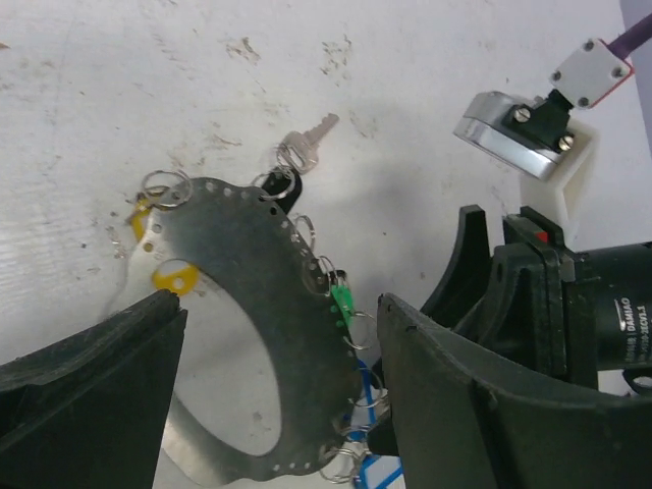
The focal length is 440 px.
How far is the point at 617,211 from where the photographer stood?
0.530 metres

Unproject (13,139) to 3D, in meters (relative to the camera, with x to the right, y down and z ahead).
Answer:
(-0.131, -0.044, 0.174)

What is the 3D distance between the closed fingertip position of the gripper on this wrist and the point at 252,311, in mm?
89

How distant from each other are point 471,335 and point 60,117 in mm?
205

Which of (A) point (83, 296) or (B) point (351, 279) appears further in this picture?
(B) point (351, 279)

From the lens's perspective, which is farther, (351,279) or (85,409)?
(351,279)

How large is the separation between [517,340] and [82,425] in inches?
6.28

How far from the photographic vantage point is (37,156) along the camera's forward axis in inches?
7.06

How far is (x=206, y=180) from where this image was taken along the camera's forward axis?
0.732 ft

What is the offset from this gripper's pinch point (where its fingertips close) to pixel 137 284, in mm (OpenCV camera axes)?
(-71, 0, 50)

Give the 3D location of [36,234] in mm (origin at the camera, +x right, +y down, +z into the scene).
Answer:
(-122, -4, 176)

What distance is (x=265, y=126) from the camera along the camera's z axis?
252 mm

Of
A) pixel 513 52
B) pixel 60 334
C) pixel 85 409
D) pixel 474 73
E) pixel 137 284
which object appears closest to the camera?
pixel 85 409

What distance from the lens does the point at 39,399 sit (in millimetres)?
63

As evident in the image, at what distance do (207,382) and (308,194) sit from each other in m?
0.121

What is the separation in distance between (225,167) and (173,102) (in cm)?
4.2

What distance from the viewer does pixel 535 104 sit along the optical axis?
187 millimetres

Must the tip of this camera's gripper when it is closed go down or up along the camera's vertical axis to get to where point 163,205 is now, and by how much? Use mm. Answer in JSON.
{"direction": "up", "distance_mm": 38}

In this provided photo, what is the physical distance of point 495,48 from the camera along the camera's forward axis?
1.348 ft

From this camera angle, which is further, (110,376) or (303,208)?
(303,208)

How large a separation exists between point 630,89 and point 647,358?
533mm

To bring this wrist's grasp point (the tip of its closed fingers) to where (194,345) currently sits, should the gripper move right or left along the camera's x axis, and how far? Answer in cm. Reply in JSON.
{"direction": "left", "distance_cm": 4.8}

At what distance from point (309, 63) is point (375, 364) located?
193 mm

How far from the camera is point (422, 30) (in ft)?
1.145

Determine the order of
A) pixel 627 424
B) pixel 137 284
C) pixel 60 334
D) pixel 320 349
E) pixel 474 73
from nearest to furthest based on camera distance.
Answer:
pixel 627 424 → pixel 60 334 → pixel 137 284 → pixel 320 349 → pixel 474 73

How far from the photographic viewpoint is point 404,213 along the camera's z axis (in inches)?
12.36

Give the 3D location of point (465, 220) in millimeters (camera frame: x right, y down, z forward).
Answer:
(75, -13, 245)
